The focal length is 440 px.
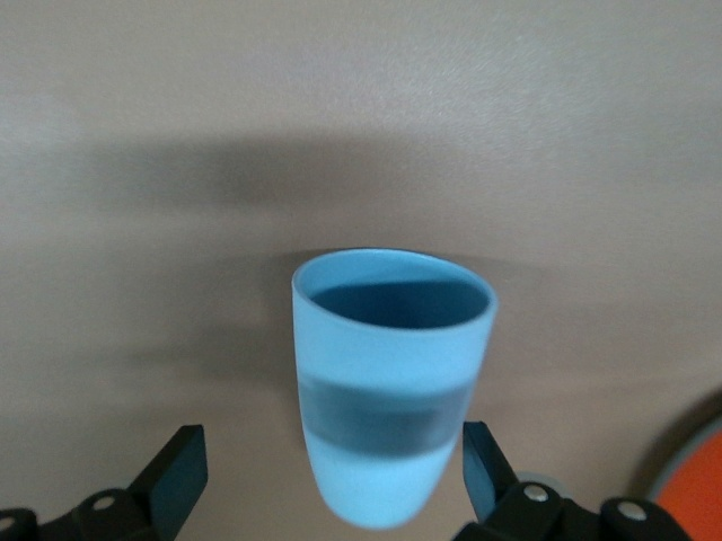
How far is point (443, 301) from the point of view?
204 mm

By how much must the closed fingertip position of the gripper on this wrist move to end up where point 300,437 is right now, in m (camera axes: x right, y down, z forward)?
(-0.023, 0.029, 0.070)

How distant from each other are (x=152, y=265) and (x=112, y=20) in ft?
0.34

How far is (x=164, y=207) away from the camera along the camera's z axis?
19.9 centimetres

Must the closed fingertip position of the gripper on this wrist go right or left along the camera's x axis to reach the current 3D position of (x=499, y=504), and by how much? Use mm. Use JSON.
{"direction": "right", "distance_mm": 43}

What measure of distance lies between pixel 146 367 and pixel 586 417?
0.23 meters

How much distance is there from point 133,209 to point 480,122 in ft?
0.52

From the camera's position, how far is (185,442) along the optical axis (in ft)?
0.44

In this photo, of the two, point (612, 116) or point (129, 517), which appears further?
point (612, 116)

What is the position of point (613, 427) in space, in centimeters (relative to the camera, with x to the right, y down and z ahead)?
(13.1, 8.2, 22.7)

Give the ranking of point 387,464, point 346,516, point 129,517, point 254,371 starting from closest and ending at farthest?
1. point 129,517
2. point 387,464
3. point 346,516
4. point 254,371

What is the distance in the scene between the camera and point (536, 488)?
105 millimetres

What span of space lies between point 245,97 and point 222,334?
4.40 inches

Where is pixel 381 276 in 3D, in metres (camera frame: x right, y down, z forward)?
(0.008, 0.002, 0.205)

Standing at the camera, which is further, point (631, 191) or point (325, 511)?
point (325, 511)

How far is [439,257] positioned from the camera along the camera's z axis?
7.99 inches

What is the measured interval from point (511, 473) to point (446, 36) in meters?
0.16

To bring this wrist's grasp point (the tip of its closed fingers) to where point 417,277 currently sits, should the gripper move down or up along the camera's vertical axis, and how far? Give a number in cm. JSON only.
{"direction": "up", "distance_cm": 5.7}

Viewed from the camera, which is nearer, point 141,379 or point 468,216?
point 468,216

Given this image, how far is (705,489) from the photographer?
0.20 meters

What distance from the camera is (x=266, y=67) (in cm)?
18.1

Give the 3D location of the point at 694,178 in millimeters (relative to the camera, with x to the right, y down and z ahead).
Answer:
(145, -41, 190)

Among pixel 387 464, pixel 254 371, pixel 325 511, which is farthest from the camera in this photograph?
pixel 325 511

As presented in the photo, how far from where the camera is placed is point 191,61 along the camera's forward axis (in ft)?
0.59

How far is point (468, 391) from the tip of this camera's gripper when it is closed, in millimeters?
54

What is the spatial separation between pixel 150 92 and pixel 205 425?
166 millimetres

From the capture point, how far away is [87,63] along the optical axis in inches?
7.16
